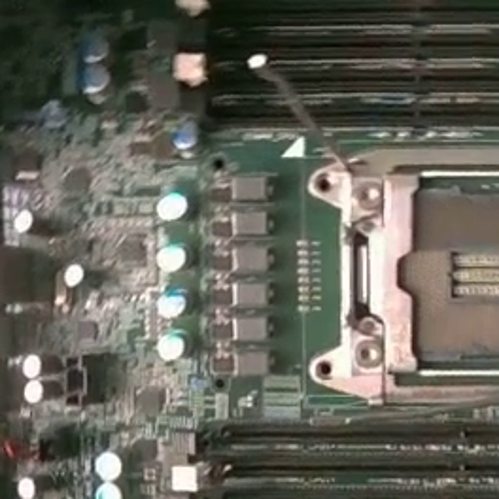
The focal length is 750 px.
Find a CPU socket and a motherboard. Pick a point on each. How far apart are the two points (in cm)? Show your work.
CPU socket: pixel (484, 254), depth ≈ 22.1 cm
Motherboard: pixel (424, 267), depth ≈ 22.0 cm
Gap across the image ≈ 1.8 cm
Depth gap = 22.1 - 22.0 = 0.1 cm
Total distance = √(gap across the image² + depth gap²) = √(1.8² + 0.1²) = 1.8 cm
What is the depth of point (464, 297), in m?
0.221
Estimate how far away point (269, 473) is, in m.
0.223
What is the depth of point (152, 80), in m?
0.221
